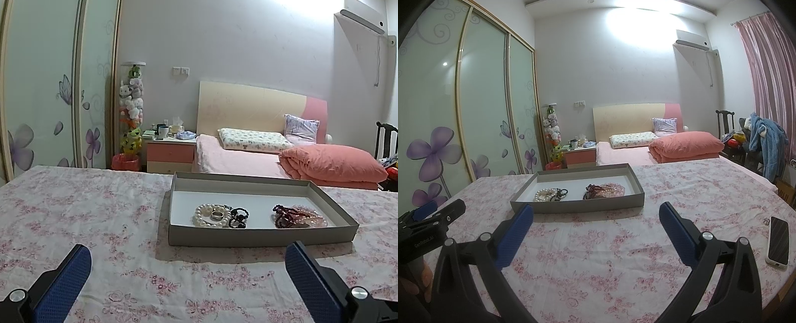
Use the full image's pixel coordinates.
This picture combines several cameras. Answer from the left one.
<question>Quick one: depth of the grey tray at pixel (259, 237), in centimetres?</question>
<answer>~31.4 centimetres</answer>
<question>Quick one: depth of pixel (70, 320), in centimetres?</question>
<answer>~16.5 centimetres</answer>
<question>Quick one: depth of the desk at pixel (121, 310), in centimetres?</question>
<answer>~19.3 centimetres</answer>
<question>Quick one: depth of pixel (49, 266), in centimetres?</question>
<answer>~23.0 centimetres</answer>
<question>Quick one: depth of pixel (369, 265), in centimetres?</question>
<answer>~27.3 centimetres</answer>
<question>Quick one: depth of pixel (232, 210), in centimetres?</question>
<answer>~40.3 centimetres</answer>
